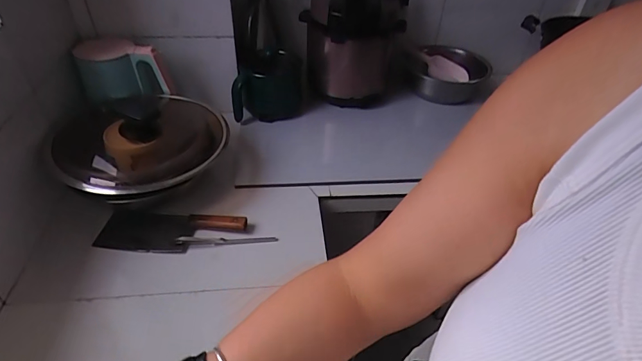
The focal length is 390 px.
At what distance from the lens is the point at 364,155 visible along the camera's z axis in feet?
3.805

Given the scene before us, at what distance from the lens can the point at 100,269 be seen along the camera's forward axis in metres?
0.711

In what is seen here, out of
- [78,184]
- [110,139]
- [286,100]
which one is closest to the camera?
[78,184]

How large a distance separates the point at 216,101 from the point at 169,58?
0.231 m

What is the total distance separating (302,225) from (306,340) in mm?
487

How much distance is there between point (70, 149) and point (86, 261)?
24.2cm

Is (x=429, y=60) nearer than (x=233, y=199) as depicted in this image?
No

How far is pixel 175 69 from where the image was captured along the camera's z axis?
1117 mm

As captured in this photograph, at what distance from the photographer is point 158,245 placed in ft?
2.419

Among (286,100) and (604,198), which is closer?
(604,198)

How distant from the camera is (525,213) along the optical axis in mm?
222

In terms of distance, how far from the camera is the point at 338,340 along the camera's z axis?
12.99 inches

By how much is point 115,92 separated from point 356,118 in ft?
2.001

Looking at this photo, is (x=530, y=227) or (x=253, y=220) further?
(x=253, y=220)

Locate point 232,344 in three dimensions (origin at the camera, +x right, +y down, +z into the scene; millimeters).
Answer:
(-73, 135, 322)

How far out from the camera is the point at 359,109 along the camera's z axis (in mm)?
1102

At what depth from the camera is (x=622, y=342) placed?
0.165 m

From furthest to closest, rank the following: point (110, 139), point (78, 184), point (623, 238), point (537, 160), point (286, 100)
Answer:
point (286, 100) > point (110, 139) > point (78, 184) > point (537, 160) > point (623, 238)

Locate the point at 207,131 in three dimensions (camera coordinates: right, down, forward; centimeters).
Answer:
(-25.1, -10.8, 86.3)

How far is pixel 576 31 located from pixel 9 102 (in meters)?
0.895

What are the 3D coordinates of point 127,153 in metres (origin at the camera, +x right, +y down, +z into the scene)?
(-0.375, -0.053, 0.758)

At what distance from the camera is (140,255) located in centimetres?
72.7

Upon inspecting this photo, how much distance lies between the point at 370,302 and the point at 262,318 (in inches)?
3.59
